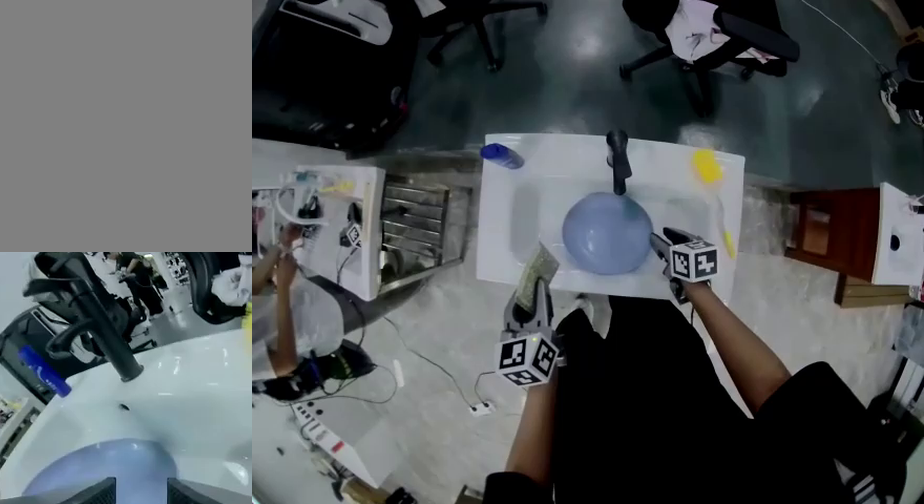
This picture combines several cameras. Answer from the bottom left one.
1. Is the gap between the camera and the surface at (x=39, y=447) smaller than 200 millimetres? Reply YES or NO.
NO
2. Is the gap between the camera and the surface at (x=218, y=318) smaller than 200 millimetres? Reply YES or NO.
NO
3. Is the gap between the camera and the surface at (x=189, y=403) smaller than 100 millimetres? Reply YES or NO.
NO
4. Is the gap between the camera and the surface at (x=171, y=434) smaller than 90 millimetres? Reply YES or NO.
NO
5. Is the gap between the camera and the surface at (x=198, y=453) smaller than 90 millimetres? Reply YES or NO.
NO
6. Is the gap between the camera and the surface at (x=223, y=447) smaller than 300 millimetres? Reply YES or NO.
YES
